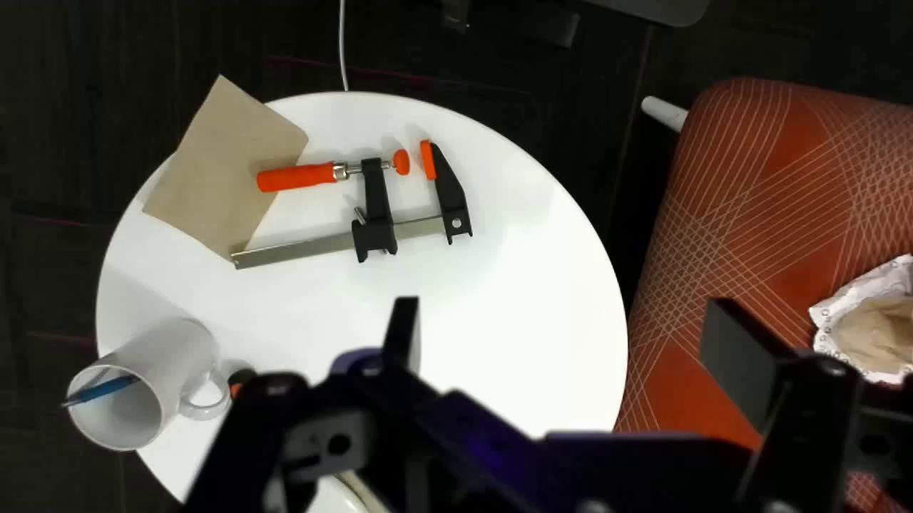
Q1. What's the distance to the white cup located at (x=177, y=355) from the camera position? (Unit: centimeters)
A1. About 53.1 cm

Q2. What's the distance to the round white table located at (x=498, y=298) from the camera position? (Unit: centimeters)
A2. About 57.6 cm

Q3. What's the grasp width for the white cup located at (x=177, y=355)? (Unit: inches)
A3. About 3.4 in

